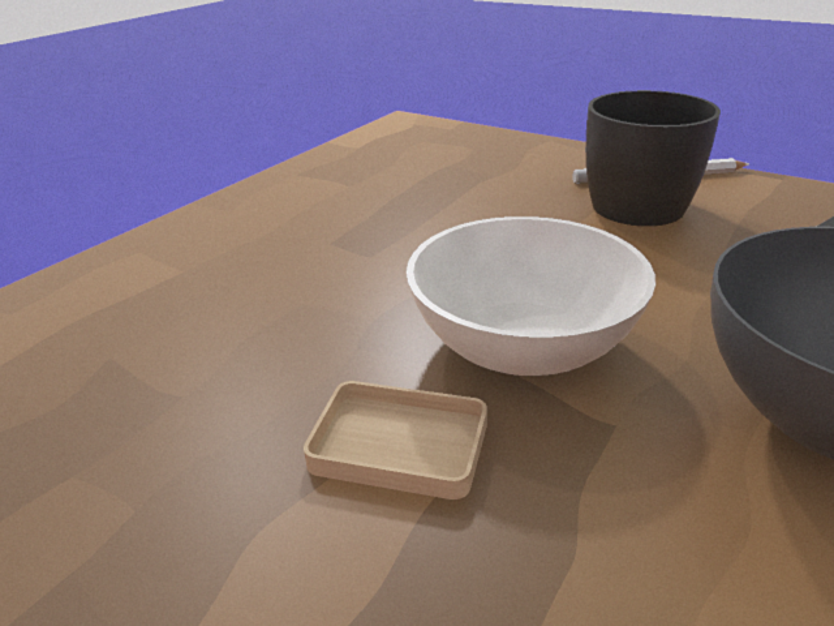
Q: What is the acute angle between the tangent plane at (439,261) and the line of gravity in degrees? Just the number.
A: 21
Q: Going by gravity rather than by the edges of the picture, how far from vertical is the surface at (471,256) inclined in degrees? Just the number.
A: 24
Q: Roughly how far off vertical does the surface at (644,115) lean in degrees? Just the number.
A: 2
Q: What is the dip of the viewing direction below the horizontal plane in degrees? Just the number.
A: 33
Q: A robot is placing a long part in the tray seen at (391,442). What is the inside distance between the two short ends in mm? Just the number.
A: 62
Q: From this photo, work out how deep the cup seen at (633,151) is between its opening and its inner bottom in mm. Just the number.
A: 64
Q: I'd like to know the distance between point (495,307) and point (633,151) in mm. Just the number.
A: 137
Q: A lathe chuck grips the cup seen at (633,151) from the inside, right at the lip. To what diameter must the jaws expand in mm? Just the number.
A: 73
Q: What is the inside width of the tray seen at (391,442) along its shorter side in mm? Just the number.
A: 44
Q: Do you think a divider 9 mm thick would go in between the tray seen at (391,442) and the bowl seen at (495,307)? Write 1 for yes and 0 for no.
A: 1
